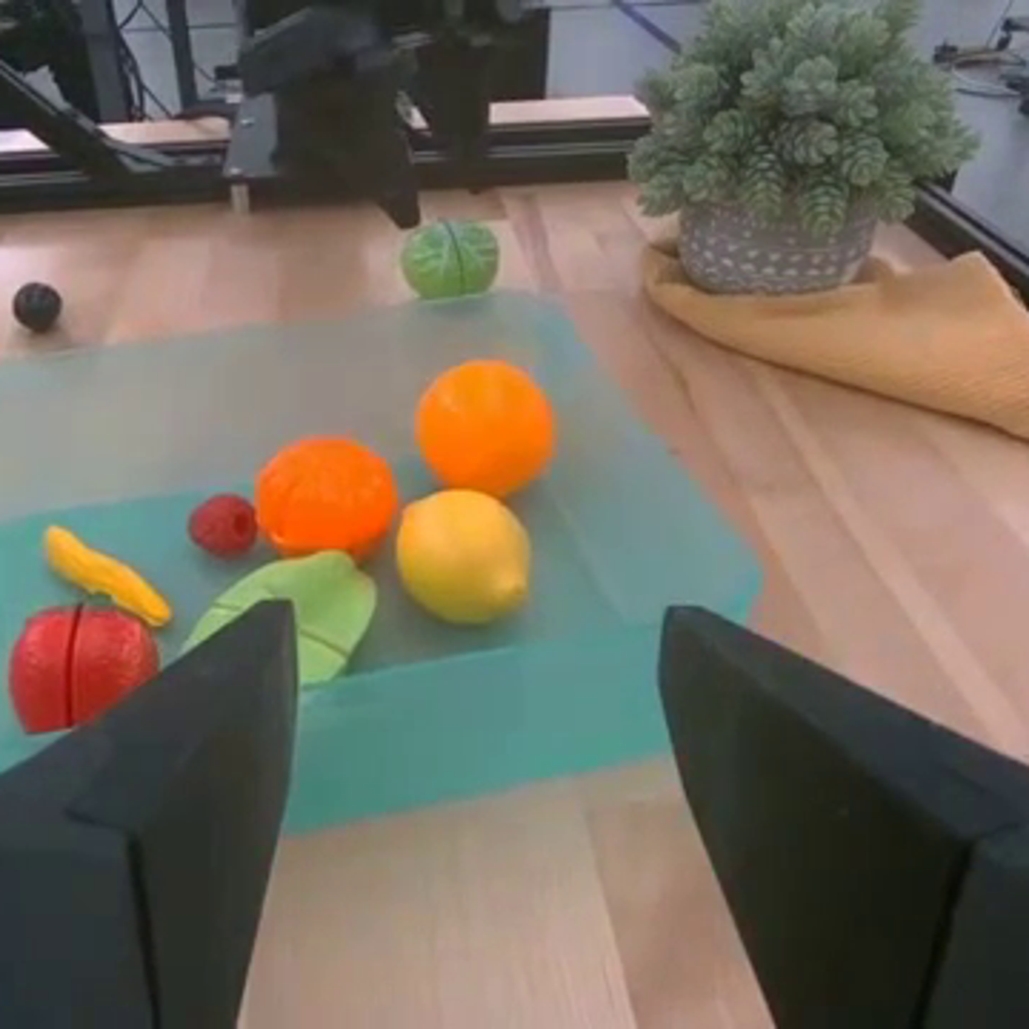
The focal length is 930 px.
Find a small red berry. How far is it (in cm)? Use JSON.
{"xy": [224, 521], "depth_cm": 34.4}
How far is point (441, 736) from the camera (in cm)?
23.8
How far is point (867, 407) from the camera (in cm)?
41.7
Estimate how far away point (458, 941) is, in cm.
23.3
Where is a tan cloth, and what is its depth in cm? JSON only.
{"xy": [936, 338], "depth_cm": 41.3}
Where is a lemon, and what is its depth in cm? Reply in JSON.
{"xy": [464, 558], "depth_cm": 29.6}
